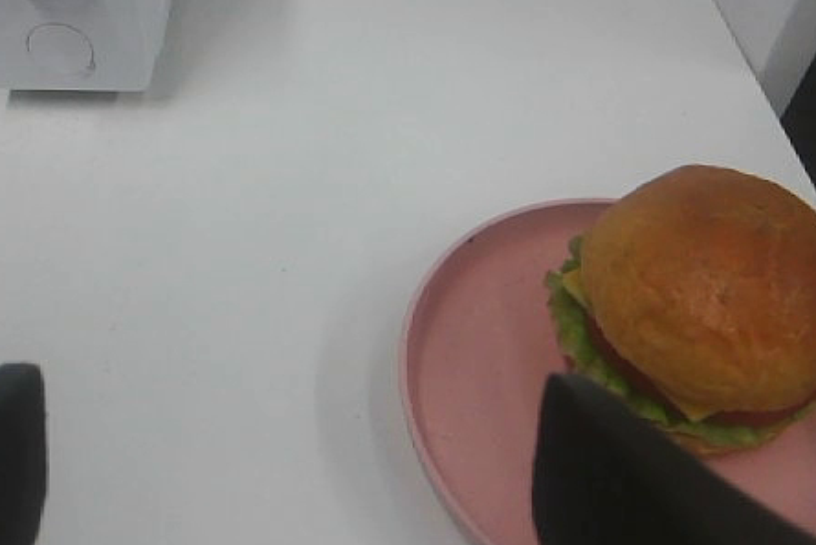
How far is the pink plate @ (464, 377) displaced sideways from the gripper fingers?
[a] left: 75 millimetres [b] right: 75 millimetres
b
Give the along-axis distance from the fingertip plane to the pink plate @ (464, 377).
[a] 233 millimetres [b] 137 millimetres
a
